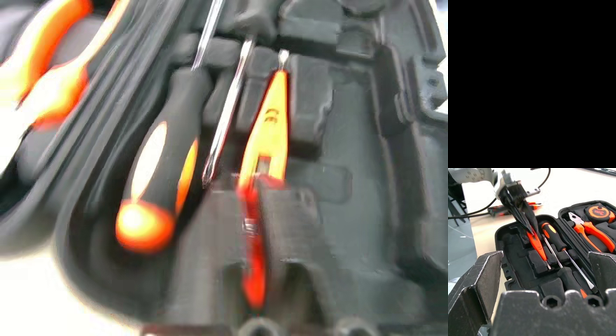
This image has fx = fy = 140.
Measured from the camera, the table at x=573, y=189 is 45.4 centimetres away.
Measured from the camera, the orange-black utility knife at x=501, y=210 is 38.1 centimetres away.
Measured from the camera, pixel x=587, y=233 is 28.6 centimetres away.
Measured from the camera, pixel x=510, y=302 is 4.7 centimetres away.
